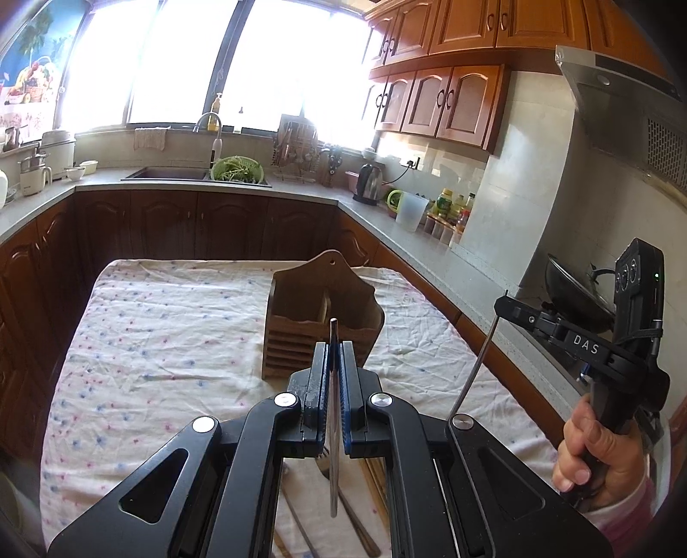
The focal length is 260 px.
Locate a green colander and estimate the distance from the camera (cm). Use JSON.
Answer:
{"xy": [236, 168], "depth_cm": 133.7}

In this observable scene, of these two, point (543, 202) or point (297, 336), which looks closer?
point (297, 336)

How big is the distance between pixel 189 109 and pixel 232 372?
187.6 centimetres

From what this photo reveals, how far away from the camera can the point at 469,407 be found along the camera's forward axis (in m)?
0.383

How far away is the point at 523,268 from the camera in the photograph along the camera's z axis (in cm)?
74.2

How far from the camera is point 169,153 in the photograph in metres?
1.316

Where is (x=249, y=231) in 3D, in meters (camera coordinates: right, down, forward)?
(-0.408, -0.253, 1.277)

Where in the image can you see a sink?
[171, 173]

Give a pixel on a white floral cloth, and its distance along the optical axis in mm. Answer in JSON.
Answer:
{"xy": [171, 335], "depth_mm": 369}

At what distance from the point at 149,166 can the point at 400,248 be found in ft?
5.172

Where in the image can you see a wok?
(576,295)

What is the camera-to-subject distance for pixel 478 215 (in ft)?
3.032

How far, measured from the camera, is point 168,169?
4.310ft

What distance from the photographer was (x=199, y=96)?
1343 millimetres

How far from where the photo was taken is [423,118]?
3.637ft

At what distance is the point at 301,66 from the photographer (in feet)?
4.790

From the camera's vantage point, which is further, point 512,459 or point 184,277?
point 184,277

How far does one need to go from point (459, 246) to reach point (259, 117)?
1.548 m

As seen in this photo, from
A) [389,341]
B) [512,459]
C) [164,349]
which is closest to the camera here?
[512,459]

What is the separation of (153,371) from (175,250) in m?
1.069

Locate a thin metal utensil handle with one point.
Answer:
(332, 429)

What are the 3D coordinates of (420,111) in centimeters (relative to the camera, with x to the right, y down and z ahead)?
(47.2, -88.9, 112.2)

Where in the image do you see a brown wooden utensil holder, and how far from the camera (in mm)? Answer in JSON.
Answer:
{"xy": [322, 317], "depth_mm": 324}
